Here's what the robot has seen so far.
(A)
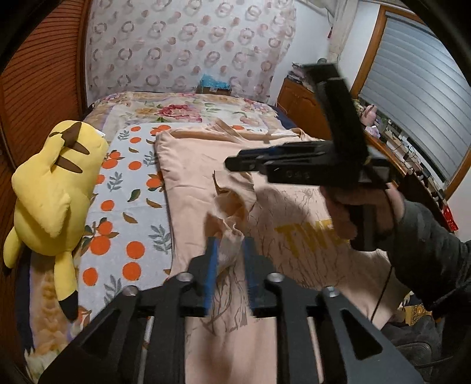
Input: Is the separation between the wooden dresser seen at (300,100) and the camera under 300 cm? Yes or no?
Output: yes
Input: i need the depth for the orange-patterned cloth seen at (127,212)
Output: roughly 18.5 cm
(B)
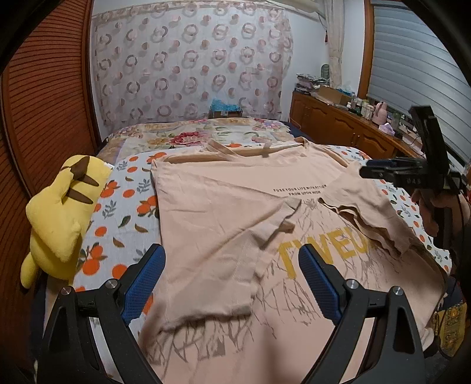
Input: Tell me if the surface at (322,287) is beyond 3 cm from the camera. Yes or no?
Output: yes
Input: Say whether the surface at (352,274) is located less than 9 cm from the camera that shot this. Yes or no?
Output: no
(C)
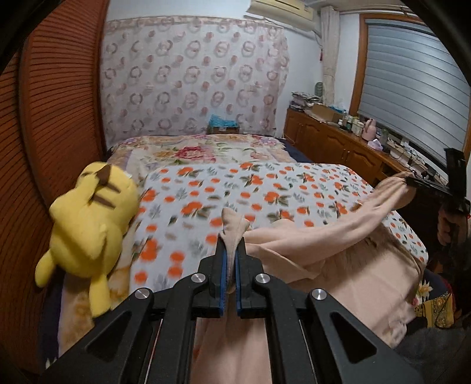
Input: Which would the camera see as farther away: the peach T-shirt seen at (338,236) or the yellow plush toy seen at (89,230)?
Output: the yellow plush toy
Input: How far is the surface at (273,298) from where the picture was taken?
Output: roughly 6.2 cm
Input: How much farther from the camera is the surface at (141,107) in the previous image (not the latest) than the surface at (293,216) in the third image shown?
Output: 130.8 cm
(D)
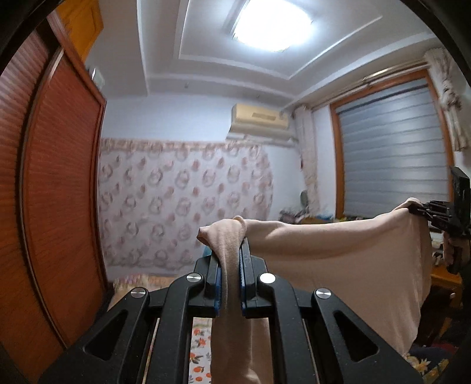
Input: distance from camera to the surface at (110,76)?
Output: roughly 137.2 cm
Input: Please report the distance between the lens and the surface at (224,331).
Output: roughly 8.8 cm
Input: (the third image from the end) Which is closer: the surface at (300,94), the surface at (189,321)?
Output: the surface at (189,321)
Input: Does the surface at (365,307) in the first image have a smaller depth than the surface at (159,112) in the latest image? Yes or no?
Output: yes
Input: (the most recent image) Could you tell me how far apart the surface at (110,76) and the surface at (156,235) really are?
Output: roughly 197.0 cm
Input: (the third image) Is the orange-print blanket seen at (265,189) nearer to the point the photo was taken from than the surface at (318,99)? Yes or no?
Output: yes
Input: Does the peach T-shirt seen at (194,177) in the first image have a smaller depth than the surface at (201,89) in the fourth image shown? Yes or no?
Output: yes
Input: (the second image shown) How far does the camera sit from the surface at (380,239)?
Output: roughly 18.7 cm
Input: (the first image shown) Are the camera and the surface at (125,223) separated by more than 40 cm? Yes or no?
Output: no
